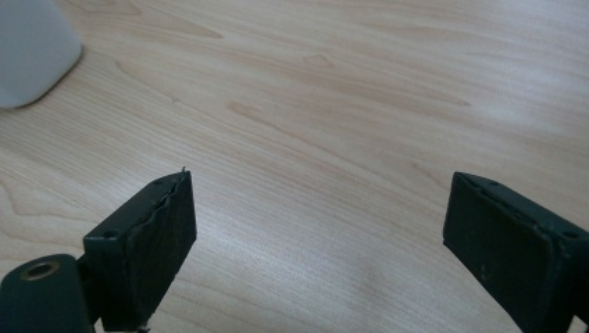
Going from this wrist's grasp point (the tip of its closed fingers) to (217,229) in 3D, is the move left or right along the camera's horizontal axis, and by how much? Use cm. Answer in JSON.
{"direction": "left", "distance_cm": 4.8}

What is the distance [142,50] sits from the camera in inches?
8.43

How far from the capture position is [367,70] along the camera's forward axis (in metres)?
0.206

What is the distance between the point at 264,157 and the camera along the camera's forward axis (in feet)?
0.574

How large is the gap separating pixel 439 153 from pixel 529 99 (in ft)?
0.262

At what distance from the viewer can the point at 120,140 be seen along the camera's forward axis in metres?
0.180

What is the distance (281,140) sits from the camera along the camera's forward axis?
0.592ft

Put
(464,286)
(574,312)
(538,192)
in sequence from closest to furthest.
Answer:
(574,312) < (464,286) < (538,192)

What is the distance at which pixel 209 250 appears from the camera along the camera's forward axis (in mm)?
151

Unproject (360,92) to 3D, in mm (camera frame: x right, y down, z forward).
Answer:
(44, -49, 198)

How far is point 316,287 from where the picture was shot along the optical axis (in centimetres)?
14.3

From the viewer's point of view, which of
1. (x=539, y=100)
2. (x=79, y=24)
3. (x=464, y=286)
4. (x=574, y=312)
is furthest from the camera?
(x=79, y=24)

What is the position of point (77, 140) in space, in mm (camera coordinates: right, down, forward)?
(-130, -15, 180)

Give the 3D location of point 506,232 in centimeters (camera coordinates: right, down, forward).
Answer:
(5.0, 1.5, 7.0)

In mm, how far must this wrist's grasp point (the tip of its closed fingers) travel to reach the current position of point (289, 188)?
56

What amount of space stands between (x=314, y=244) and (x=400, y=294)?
0.153 ft

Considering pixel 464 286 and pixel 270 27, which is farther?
pixel 270 27

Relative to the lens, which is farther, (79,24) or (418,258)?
(79,24)

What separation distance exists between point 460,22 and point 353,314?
8.80 inches

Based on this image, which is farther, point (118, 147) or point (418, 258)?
point (118, 147)

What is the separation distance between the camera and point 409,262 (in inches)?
5.87

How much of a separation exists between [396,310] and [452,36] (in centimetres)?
19.5

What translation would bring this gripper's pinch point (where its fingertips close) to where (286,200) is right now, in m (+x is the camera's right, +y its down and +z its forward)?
(-0.013, 0.012, 0.051)

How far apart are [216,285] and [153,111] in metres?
0.114

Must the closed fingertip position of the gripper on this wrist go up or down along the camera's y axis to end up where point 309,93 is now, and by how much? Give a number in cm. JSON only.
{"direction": "up", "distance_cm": 5.4}

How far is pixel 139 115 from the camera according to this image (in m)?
0.188

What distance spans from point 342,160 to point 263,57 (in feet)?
0.313
